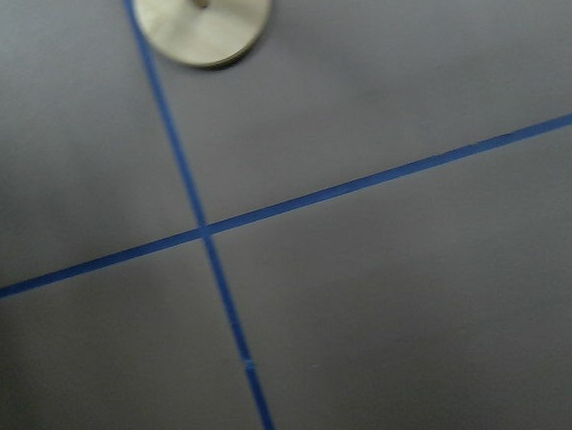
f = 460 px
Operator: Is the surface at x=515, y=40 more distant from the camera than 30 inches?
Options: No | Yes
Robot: No
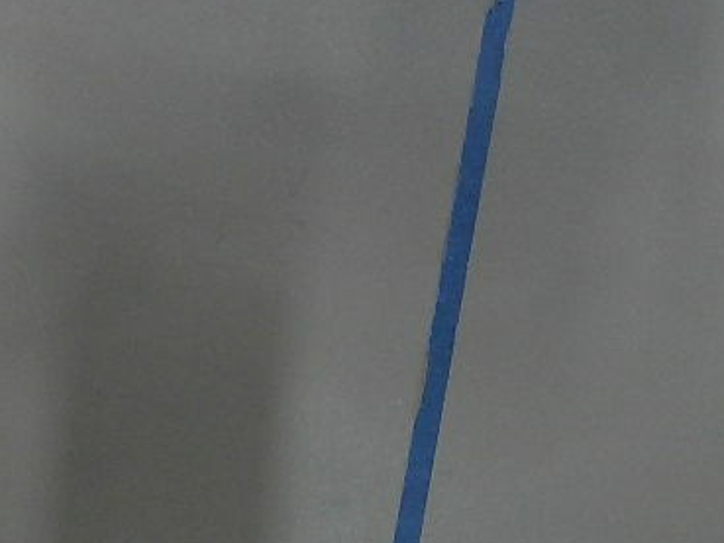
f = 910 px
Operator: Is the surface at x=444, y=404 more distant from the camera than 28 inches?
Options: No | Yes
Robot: No
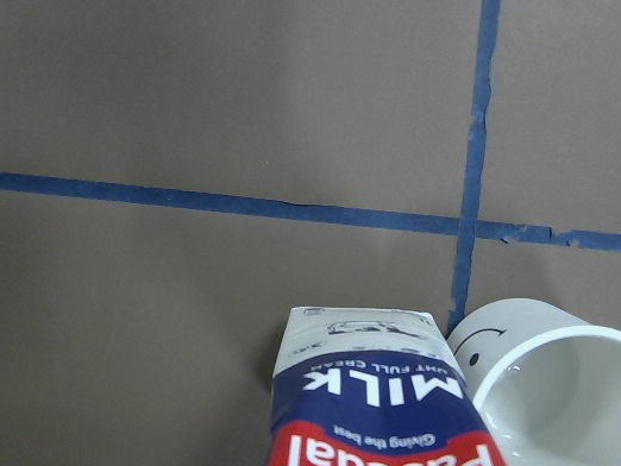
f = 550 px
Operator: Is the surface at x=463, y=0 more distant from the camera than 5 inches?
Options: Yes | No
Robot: Yes
